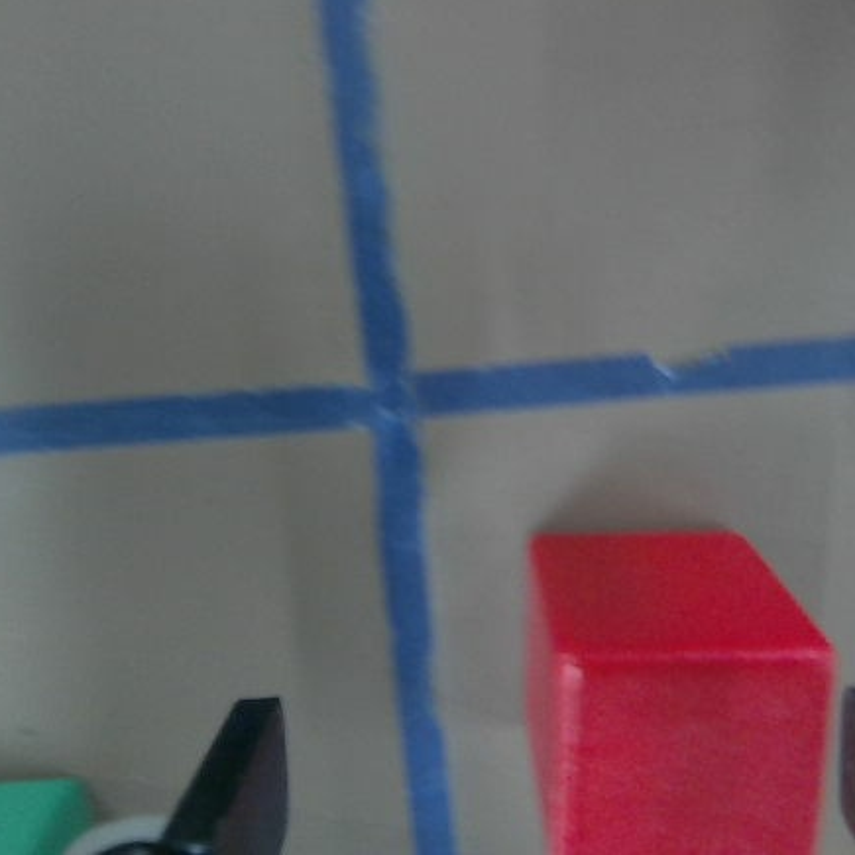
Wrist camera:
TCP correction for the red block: 2.4 cm right, then 0.4 cm up
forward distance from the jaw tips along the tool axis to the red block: 0.7 cm
